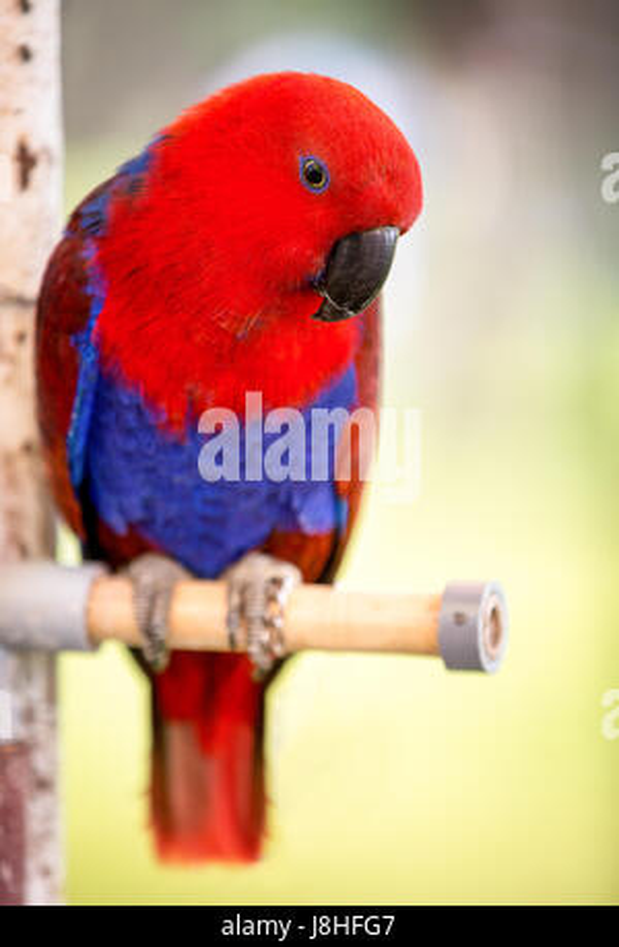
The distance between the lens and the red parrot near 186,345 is 639 mm.
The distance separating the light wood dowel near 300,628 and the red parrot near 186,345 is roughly 124 mm.
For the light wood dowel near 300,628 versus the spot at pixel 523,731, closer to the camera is the light wood dowel near 300,628.
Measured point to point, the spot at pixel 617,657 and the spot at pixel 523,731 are 71 mm apart.
